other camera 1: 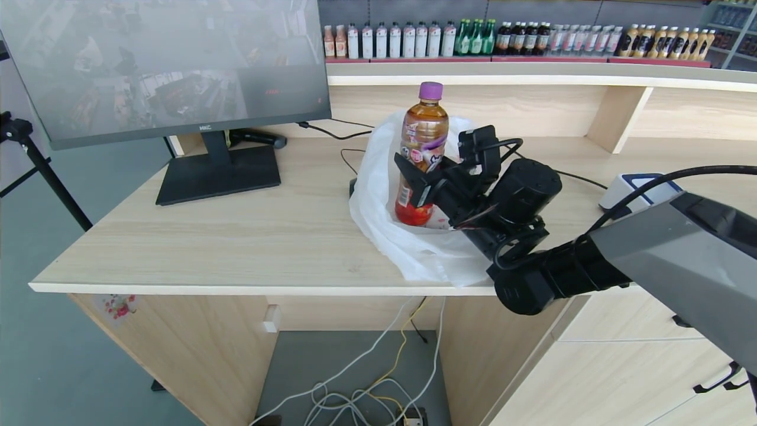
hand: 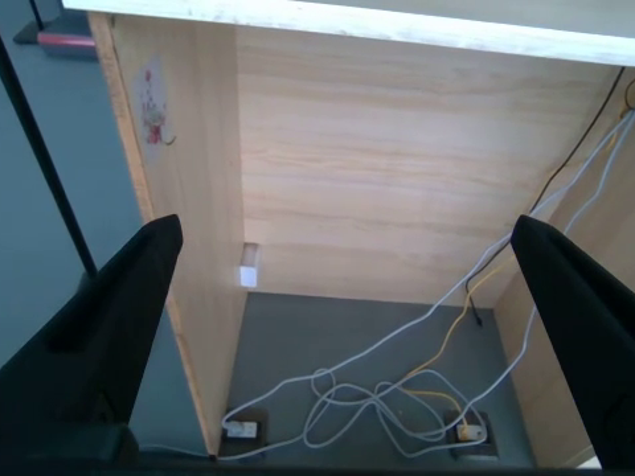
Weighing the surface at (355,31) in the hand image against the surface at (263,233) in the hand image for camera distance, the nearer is the surface at (355,31) in the hand image.
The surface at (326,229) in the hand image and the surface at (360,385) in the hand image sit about 39 centimeters from each other.
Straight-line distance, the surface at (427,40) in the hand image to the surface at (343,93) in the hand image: 55 centimeters.
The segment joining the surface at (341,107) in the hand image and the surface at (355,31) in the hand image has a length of 57 centimeters.
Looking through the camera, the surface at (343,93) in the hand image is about 82 centimeters away.
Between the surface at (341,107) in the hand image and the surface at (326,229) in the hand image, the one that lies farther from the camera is the surface at (326,229) in the hand image.
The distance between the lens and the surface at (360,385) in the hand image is 108 centimeters.
